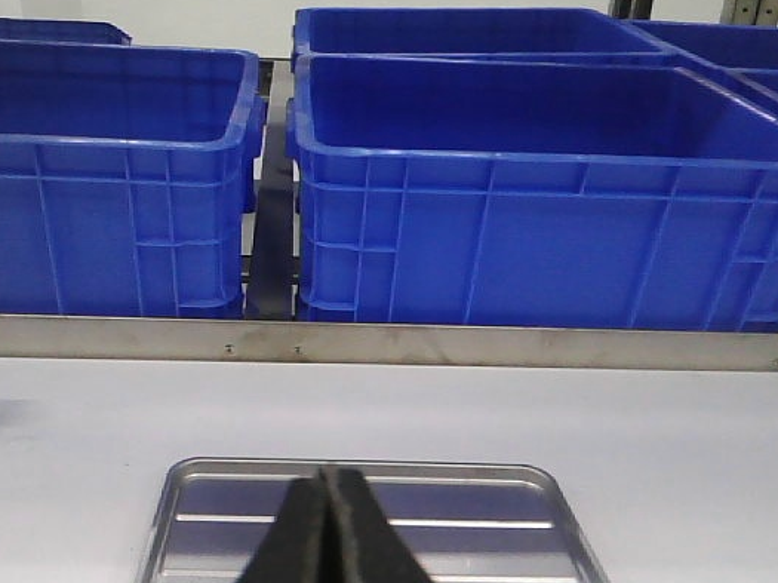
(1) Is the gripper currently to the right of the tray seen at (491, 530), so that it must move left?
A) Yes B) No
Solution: B)
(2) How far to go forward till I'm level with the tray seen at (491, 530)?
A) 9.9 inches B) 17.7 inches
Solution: A)
